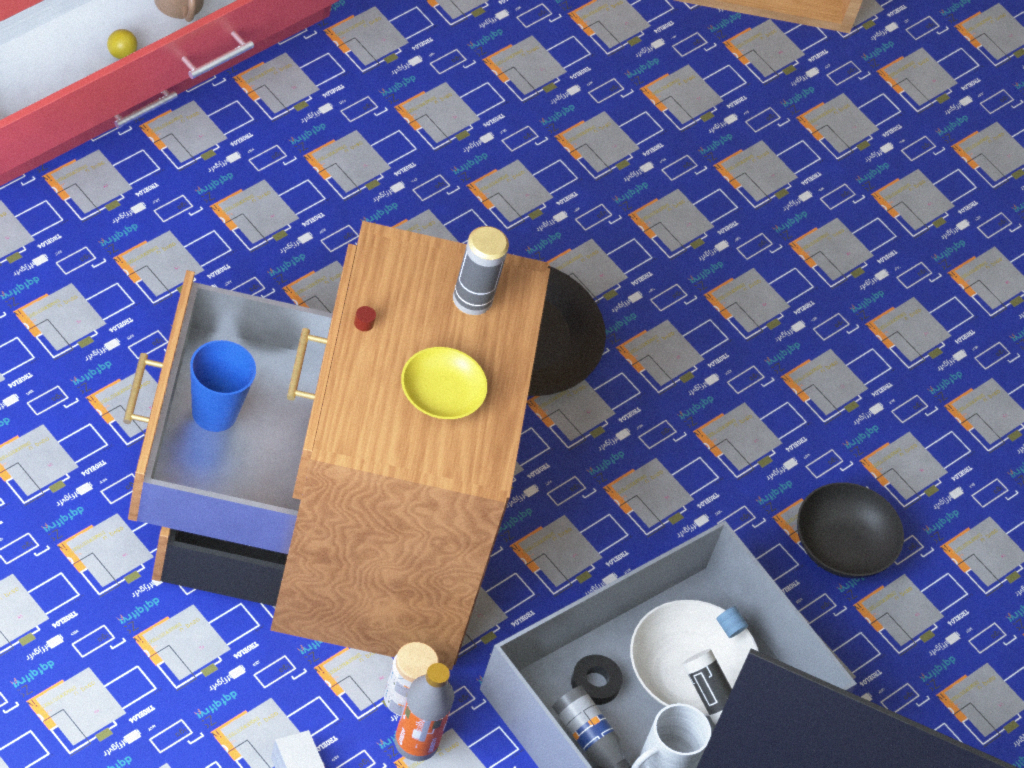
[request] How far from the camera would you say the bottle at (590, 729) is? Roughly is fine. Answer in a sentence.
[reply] Seen from the camera, the bottle at (590, 729) lies at a depth of 4.9 m.
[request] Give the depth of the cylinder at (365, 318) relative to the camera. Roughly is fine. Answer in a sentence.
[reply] The camera sees the cylinder at (365, 318) at a depth of 4.7 m.
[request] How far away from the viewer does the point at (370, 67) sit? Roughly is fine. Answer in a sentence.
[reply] Seen from the camera, the point at (370, 67) lies at a depth of 5.5 m.
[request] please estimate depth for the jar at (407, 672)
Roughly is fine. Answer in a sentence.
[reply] The z-distance from the camera to the jar at (407, 672) is 4.8 m.
